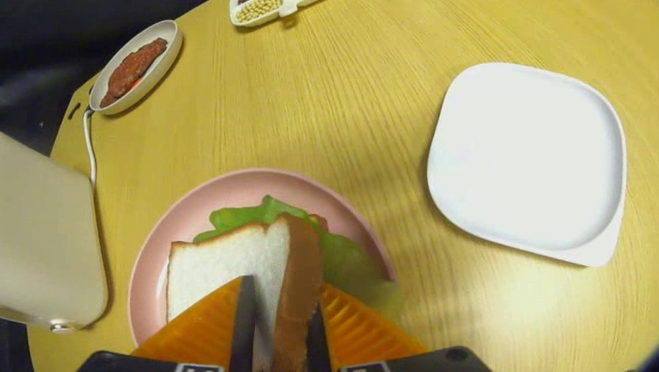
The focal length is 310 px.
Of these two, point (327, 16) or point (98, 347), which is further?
point (327, 16)

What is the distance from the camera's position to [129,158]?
31.8 cm

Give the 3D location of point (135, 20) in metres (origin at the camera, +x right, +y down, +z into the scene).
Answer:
(-0.386, -0.385, 0.468)

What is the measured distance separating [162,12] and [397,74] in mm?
533

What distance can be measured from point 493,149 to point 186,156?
0.877 feet

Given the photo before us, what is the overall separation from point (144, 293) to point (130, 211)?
132 millimetres

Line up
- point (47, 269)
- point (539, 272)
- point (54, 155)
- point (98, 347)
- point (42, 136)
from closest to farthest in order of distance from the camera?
point (539, 272) → point (47, 269) → point (98, 347) → point (54, 155) → point (42, 136)

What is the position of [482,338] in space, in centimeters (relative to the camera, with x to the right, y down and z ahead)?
(9.3, 10.3, 14.9)

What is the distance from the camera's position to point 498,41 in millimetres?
226

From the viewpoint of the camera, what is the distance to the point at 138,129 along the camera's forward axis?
1.113ft

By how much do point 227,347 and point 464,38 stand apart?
305 mm

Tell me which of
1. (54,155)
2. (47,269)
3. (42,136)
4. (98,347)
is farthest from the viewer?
(42,136)

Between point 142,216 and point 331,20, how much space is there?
313 millimetres

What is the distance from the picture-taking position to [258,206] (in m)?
0.208

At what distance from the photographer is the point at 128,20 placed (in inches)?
18.17

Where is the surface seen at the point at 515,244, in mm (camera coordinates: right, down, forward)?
(111, 41, 160)

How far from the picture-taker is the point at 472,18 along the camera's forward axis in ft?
0.804

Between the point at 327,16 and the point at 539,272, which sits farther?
the point at 327,16

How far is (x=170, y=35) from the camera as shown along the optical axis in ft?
1.329

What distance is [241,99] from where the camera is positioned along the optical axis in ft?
0.967

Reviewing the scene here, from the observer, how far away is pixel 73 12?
37.9 centimetres

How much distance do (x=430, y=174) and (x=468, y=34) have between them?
168mm

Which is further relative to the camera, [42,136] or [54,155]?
[42,136]
